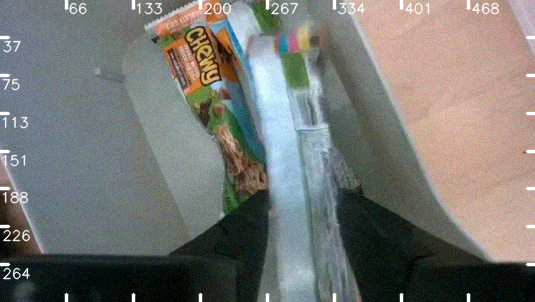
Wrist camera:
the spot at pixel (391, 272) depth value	0.063 metres
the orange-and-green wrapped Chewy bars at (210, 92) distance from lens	0.142 metres
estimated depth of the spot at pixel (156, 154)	0.174 metres
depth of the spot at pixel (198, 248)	0.060 metres
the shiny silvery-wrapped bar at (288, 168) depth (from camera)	0.103 metres
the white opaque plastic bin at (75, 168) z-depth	0.123 metres
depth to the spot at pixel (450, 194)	0.145 metres
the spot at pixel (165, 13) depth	0.157 metres
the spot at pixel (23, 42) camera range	0.123 metres
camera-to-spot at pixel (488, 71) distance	0.140 metres
